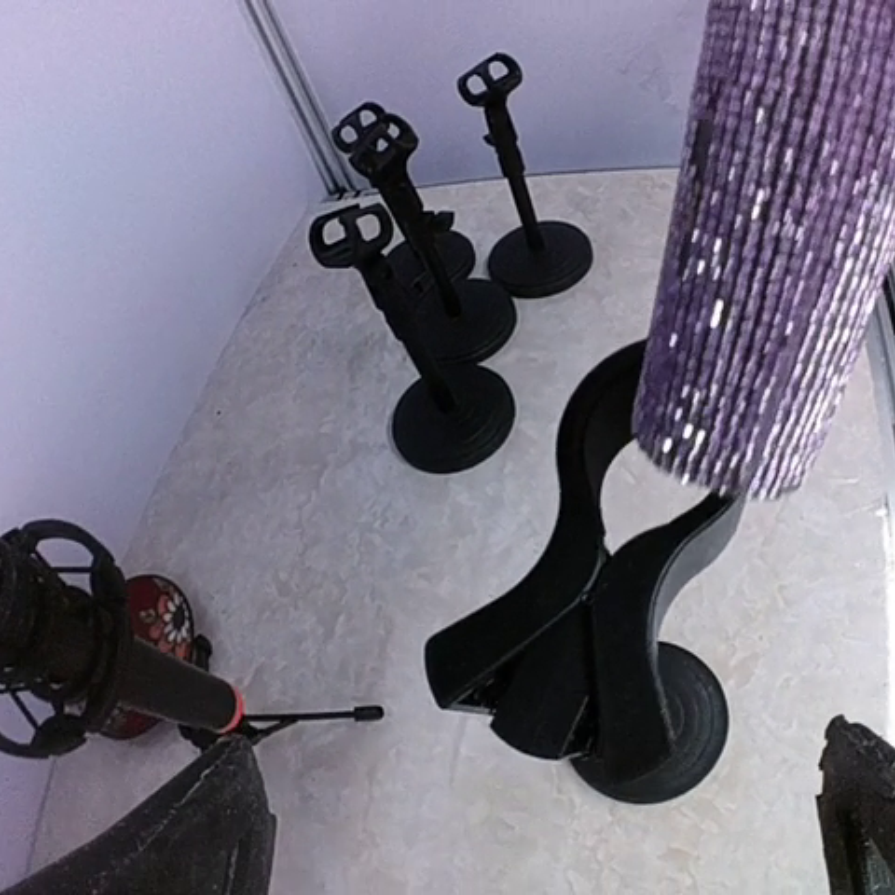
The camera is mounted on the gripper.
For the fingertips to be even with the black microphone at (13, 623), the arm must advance 6.4 cm.
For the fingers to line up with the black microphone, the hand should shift 17.8 cm left.
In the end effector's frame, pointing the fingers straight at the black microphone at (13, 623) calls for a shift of 17.8 cm left and 4.1 cm down.
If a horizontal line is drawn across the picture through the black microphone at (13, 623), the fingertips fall below it.
